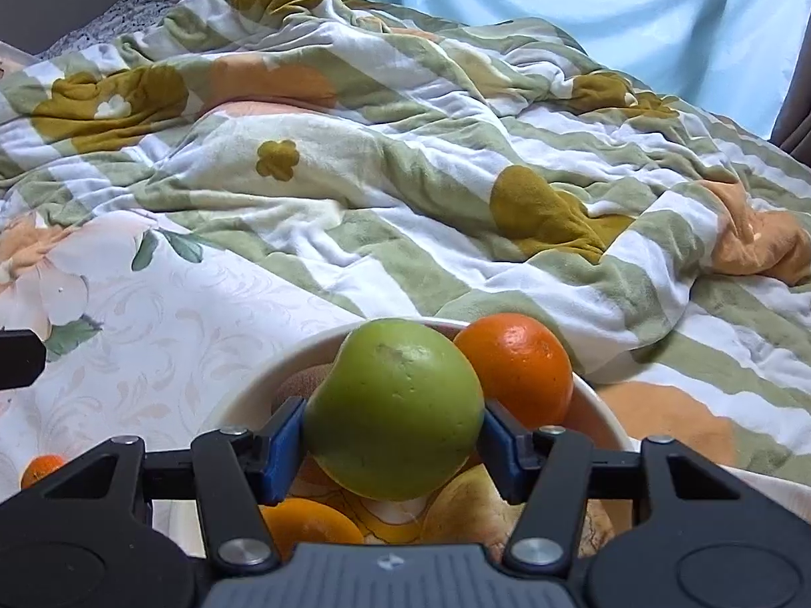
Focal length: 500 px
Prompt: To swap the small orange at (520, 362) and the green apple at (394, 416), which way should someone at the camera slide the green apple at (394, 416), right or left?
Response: right

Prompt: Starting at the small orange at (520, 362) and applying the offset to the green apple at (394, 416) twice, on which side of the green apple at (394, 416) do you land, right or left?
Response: left

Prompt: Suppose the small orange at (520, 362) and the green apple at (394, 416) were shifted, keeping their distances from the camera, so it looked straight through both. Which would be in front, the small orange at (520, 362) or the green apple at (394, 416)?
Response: the green apple

